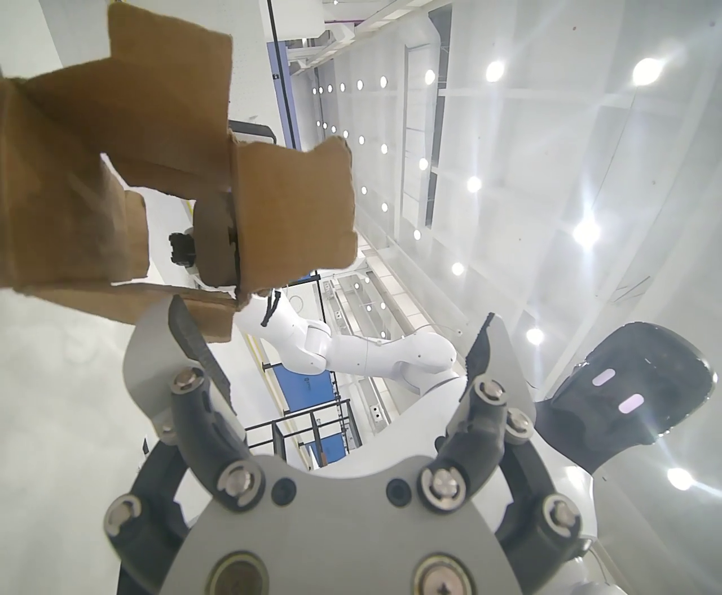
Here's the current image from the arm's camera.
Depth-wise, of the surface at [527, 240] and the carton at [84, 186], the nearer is the carton at [84, 186].
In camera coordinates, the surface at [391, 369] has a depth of 58.2 cm.
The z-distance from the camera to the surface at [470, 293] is 517.8 cm.
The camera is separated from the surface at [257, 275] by 11.6 cm.
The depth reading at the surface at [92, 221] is 10.3 cm.
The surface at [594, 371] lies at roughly 43.1 cm from the camera.
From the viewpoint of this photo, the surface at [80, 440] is 28.8 cm away.
